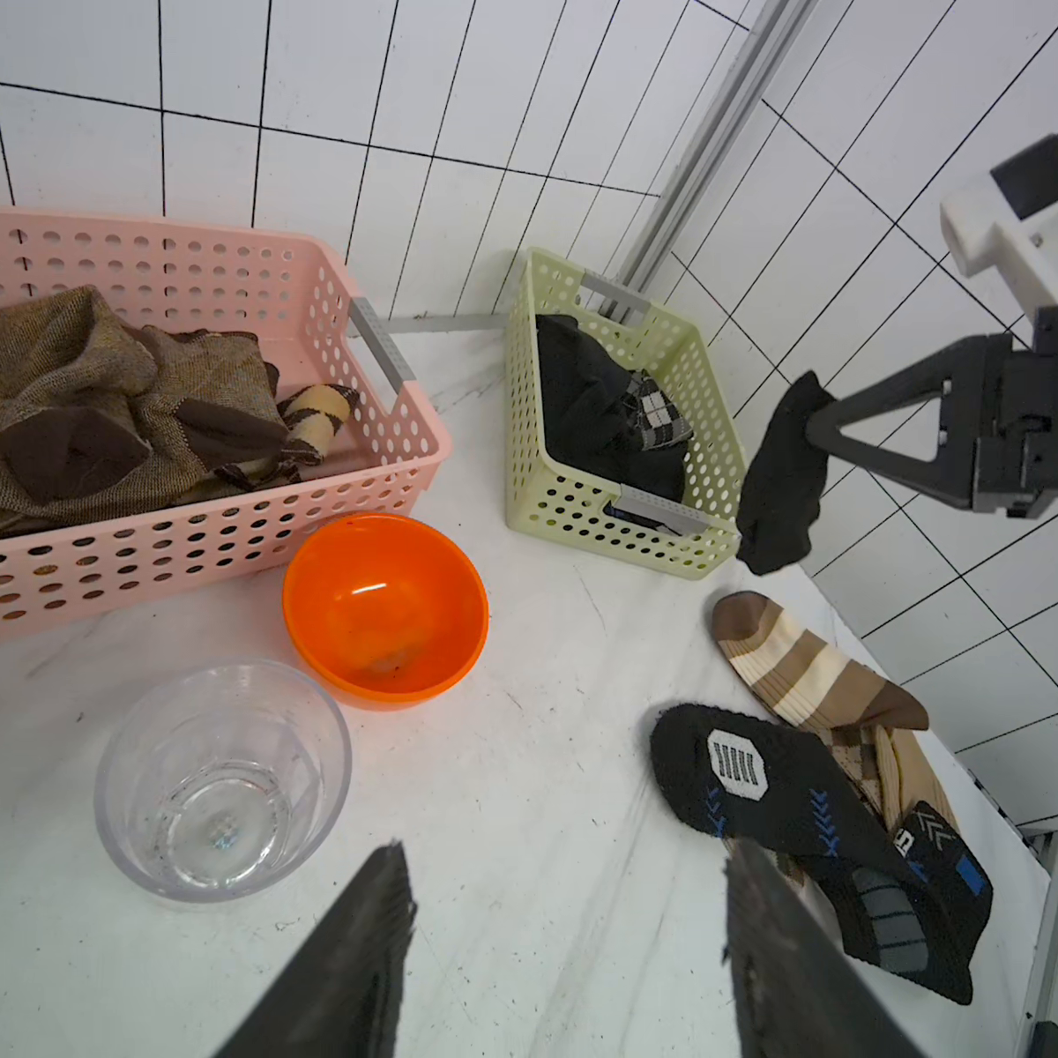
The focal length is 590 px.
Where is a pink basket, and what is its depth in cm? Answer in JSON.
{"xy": [191, 288], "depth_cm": 41.0}
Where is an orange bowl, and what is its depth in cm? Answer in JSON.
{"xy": [385, 597], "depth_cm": 36.6}
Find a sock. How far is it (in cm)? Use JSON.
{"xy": [749, 777], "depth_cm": 42.7}
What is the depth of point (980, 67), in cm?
49.3
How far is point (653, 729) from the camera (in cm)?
41.5
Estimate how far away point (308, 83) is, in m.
0.393
